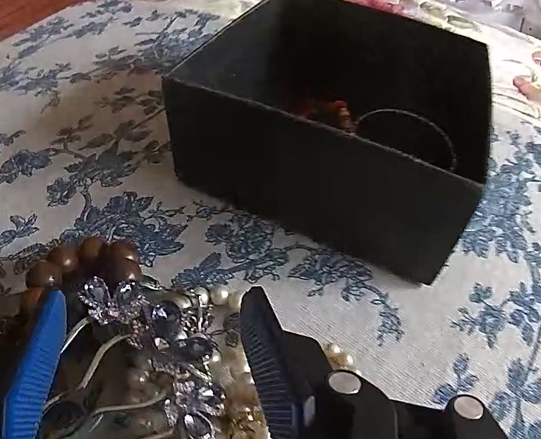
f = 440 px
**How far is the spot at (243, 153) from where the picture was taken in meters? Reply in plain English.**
Roughly 0.167 m.

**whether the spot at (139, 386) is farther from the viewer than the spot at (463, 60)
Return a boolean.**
false

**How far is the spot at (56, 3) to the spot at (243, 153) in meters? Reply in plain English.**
~0.990 m

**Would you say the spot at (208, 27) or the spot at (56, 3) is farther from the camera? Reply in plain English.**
The farther one is the spot at (56, 3).

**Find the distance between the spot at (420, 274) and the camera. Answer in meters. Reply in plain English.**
Maybe 0.168 m.

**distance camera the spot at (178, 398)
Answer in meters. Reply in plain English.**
About 0.116 m.

